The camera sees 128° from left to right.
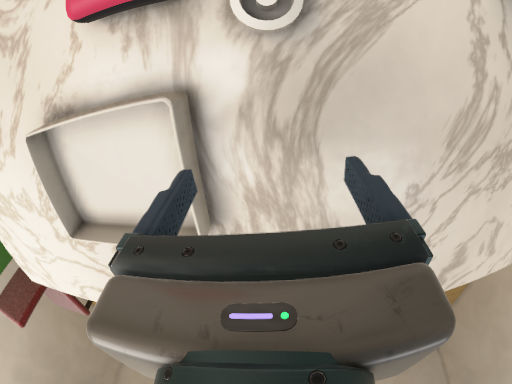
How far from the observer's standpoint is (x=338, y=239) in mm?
71

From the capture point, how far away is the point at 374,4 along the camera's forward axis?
0.480 ft

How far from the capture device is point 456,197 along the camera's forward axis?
0.843 feet

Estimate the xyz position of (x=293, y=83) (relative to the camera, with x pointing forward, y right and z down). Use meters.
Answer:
(0.200, 0.036, -0.103)

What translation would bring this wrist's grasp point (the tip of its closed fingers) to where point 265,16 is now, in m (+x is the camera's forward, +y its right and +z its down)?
(-0.001, -0.001, -0.143)

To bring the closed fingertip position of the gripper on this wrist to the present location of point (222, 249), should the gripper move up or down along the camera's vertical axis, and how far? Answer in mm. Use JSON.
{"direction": "down", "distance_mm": 32}

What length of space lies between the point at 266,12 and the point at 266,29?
28 mm

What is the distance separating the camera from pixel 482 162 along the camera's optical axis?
0.727 feet

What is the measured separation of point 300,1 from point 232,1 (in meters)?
0.055

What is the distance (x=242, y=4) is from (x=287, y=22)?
0.159ft

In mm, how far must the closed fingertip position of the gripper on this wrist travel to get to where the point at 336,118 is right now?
109

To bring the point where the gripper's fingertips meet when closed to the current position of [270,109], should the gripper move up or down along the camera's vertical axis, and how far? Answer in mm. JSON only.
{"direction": "up", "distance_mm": 68}

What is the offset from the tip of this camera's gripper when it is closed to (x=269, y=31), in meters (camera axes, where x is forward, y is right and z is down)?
(-0.001, 0.002, -0.124)

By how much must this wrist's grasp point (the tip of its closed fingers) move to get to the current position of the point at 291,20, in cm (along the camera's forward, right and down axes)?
(-1.6, 2.0, -12.6)

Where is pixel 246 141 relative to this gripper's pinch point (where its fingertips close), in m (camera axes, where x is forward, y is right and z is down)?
(0.072, -0.019, -0.040)

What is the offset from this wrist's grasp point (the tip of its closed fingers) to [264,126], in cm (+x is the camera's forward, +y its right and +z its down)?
(6.2, 0.0, -5.3)

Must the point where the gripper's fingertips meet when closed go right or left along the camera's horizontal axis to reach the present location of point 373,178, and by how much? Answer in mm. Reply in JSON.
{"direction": "right", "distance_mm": 60}

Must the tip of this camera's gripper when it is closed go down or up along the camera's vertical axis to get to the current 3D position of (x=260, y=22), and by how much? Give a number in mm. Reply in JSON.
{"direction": "up", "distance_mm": 123}

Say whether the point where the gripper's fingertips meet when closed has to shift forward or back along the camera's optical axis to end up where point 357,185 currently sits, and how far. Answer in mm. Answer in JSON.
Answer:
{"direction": "back", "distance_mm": 31}

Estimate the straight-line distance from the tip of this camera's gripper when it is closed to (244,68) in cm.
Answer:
11.0
